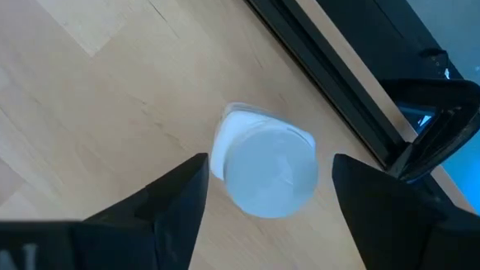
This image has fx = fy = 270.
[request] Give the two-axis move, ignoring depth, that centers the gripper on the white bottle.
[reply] left by 0.3 centimetres; up by 0.2 centimetres
